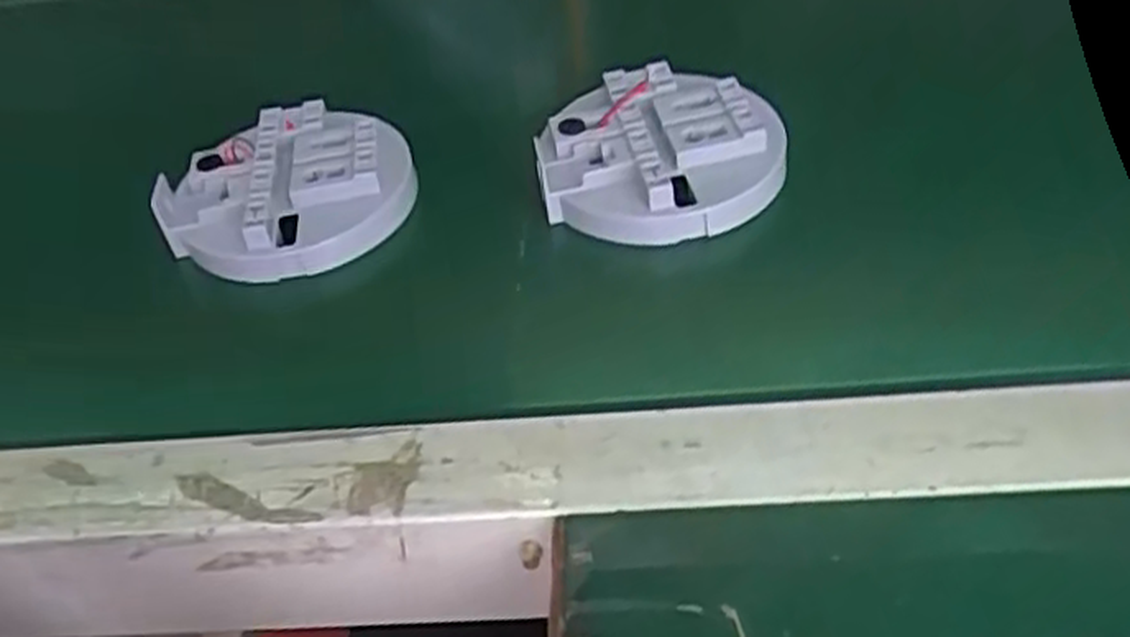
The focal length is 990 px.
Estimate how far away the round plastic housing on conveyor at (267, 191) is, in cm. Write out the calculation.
Edges: (152, 191), (418, 191)
Physical size: about 11.6 cm
Size in the image = 418 - 152 = 266 px
Distance from the camera = focal length * physical size / size in the image = 990 * 11.6 / 266 = 43.2 cm
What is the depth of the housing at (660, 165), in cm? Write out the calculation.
Edges: (533, 150), (787, 150)
Physical size: about 10.8 cm
Size in the image = 787 - 533 = 254 px
Distance from the camera = focal length * physical size / size in the image = 990 * 10.8 / 254 = 42.1 cm
